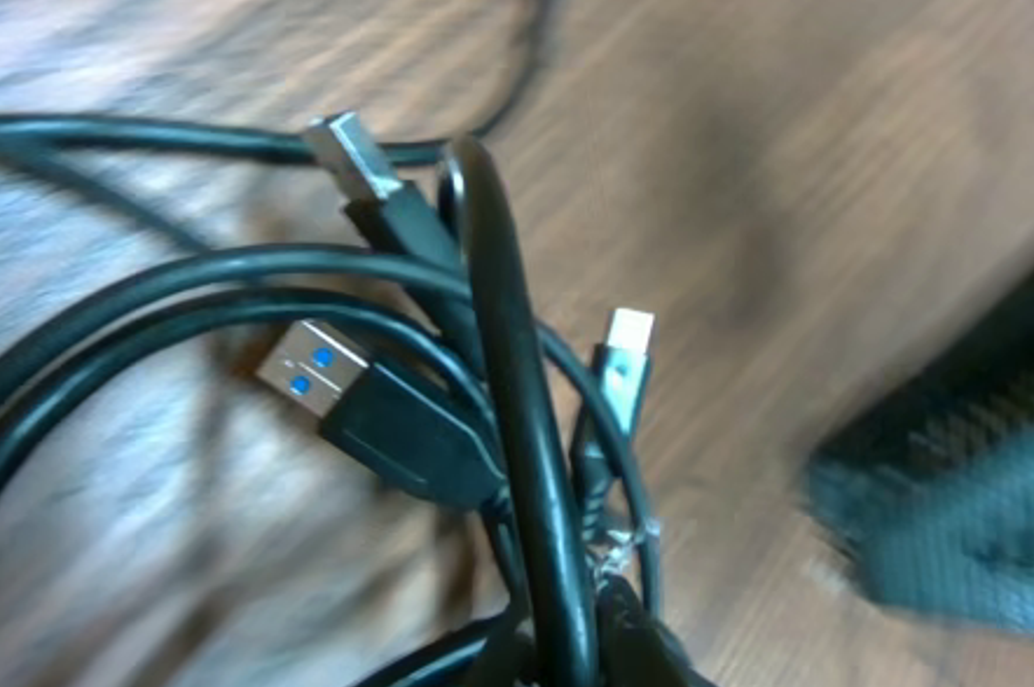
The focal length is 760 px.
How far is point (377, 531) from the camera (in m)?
0.138
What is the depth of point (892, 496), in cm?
11.2
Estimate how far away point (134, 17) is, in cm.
12.0
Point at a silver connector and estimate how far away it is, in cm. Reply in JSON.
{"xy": [312, 365], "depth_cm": 12.2}
